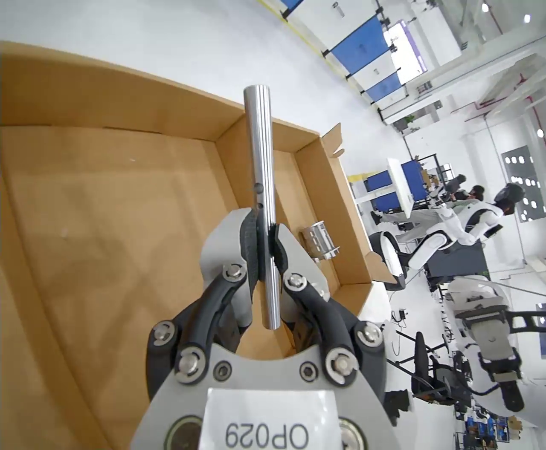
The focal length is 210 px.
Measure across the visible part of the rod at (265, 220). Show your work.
Physical size ≈ 15.2 cm
Opposite edges: (256, 84), (273, 330)
Size in the image = √((273 − 256)² + (330 − 84)²) = 247 px
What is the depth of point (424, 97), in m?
4.78
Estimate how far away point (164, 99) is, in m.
0.17
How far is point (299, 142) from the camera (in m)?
0.39
